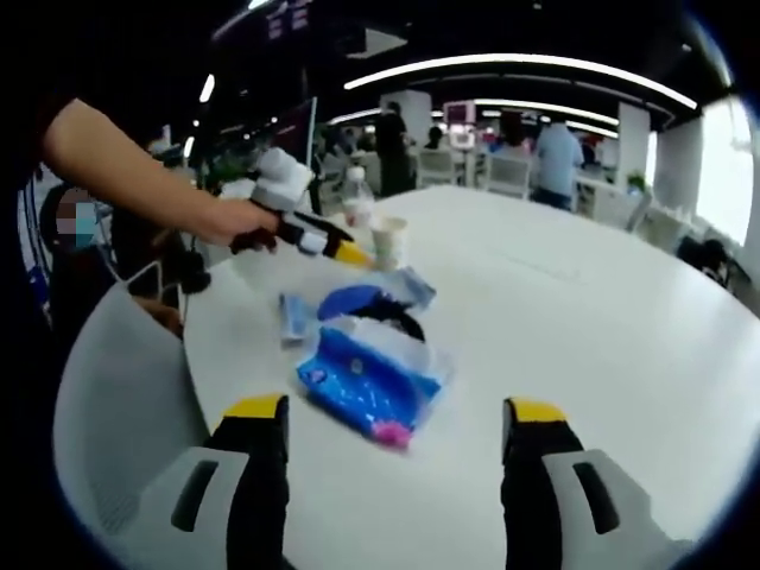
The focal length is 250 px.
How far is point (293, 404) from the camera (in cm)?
23.4
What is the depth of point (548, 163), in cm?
196.6
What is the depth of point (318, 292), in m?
0.41
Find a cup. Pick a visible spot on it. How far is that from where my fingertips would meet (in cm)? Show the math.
Where the fingertips would meet: pixel (412, 391), depth ≈ 12.8 cm
Cup: pixel (397, 240), depth ≈ 41.8 cm
Ahead = object depth - fingertip depth = 41.8 - 12.8 = 29.0 cm
Right of the fingertips ≈ -0.2 cm
Down from the fingertips ≈ -13.6 cm
Straight-line distance = sqrt(ahead^2 + right^2 + down^2) = sqrt(29.0^2 + (-0.2)^2 + (-13.6)^2) = 32.0 cm
